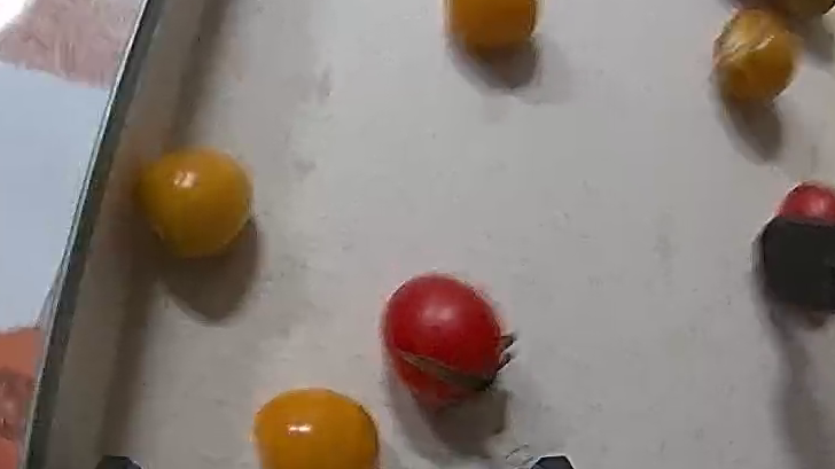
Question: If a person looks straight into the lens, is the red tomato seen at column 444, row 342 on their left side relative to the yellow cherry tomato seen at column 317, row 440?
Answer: Yes

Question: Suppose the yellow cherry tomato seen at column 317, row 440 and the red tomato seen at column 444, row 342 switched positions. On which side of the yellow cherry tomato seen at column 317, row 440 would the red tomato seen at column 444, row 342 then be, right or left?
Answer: Left

